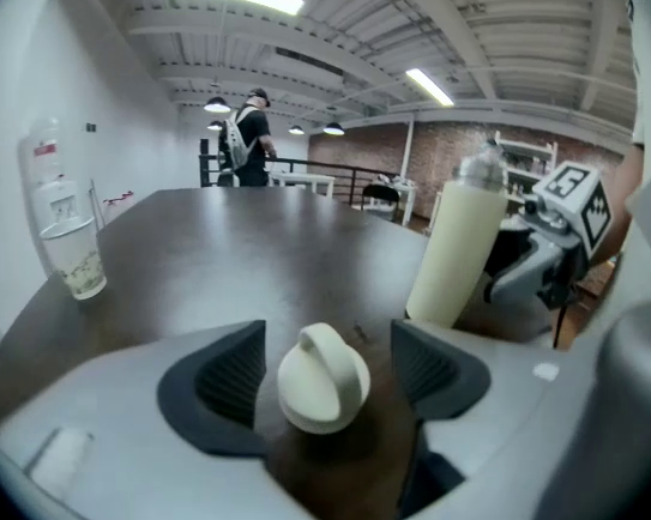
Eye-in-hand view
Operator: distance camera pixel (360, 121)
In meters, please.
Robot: approx. 4.00 meters
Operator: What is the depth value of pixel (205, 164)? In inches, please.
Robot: approx. 79 inches
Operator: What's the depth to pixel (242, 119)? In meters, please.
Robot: approx. 1.07 meters
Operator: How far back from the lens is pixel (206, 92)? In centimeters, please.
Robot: approx. 294 centimeters
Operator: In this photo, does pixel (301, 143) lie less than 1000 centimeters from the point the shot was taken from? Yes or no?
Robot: yes
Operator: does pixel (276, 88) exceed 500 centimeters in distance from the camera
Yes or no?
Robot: no
